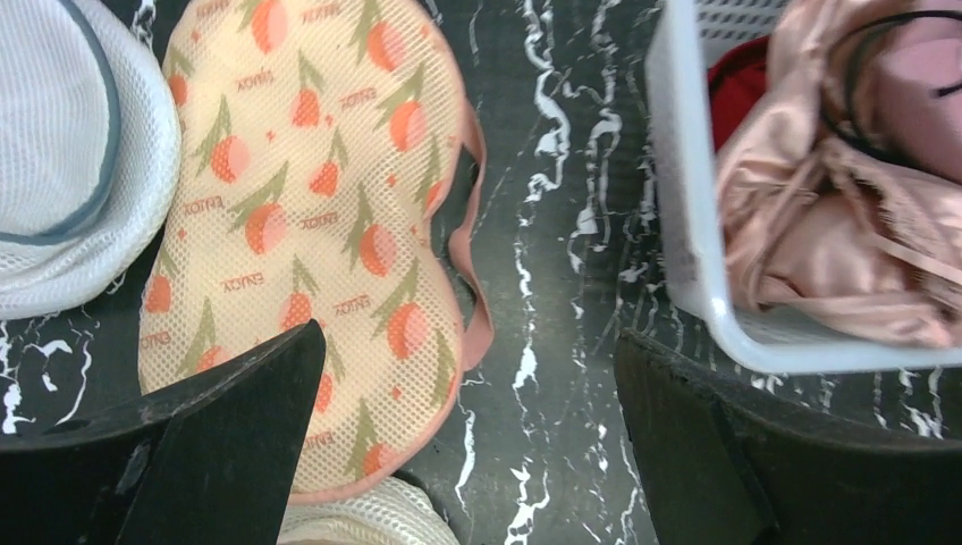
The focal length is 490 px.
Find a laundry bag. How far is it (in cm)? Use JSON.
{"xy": [329, 122], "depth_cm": 28.1}
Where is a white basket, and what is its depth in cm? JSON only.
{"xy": [773, 341], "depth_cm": 25.7}
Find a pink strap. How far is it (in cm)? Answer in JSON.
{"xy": [479, 332], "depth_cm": 32.0}
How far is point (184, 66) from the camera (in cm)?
27.9
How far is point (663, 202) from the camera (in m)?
0.330
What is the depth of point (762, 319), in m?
0.305
